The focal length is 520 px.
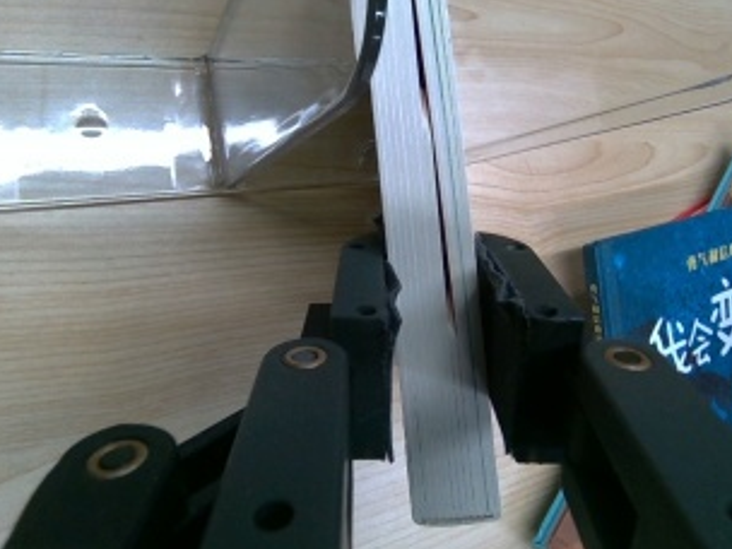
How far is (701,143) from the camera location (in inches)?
12.00

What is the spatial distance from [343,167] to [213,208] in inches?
2.09

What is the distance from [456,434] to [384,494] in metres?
0.144

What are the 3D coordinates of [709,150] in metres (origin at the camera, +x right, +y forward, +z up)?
(0.208, 0.308, 0.075)

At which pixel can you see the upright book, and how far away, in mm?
[437,280], 97 mm

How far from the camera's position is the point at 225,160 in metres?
0.188

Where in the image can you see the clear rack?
(87, 126)

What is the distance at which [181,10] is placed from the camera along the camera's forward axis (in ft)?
0.596

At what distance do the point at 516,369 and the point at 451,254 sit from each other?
26mm

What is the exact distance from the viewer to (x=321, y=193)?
20.4 cm

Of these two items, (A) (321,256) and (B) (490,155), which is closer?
(A) (321,256)

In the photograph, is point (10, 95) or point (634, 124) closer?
point (10, 95)

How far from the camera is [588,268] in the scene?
23.6 centimetres

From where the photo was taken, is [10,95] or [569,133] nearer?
[10,95]

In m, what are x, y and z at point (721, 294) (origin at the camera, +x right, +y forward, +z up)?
(0.188, 0.270, -0.011)

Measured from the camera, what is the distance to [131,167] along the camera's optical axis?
0.577 feet

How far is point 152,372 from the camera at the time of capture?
7.12 inches

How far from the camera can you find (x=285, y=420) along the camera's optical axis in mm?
62

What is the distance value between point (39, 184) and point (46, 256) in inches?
0.89
